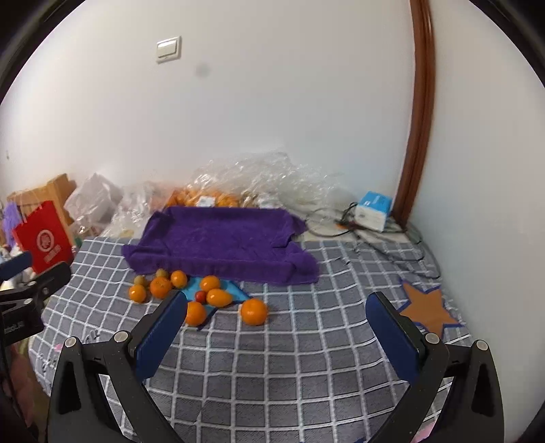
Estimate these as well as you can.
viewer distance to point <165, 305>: 9 cm
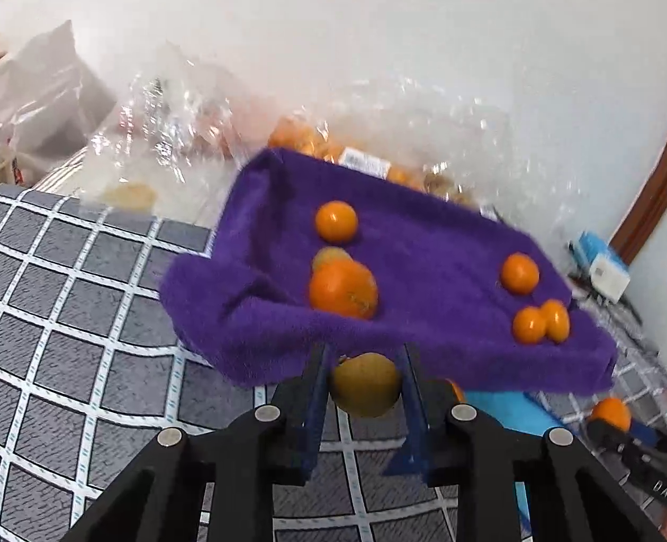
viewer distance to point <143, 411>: 12 cm
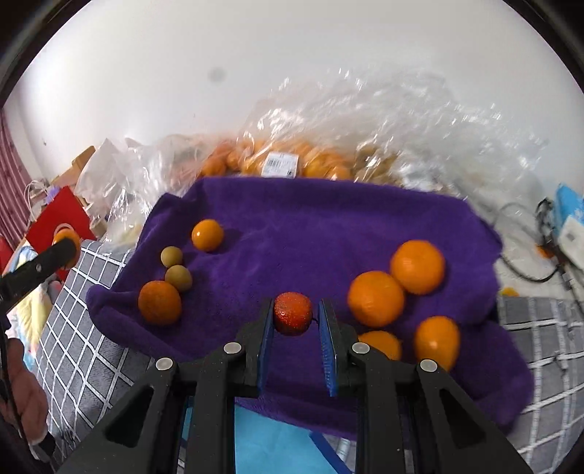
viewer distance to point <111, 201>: 41 cm
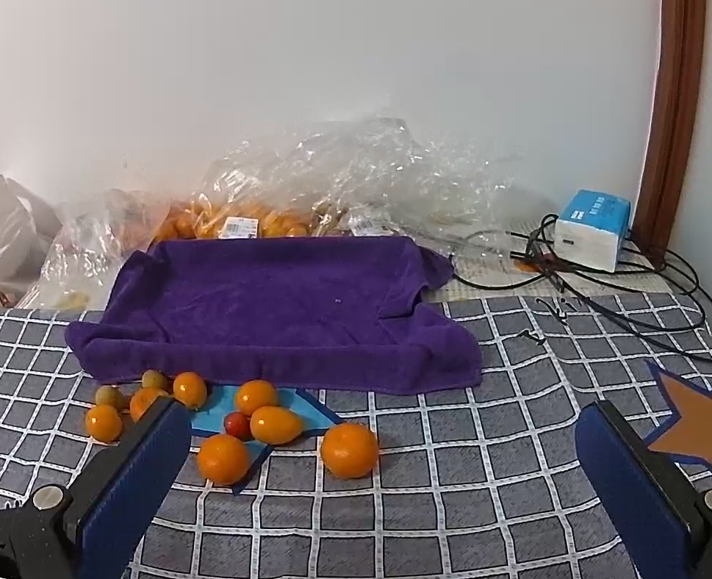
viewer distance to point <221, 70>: 59 cm
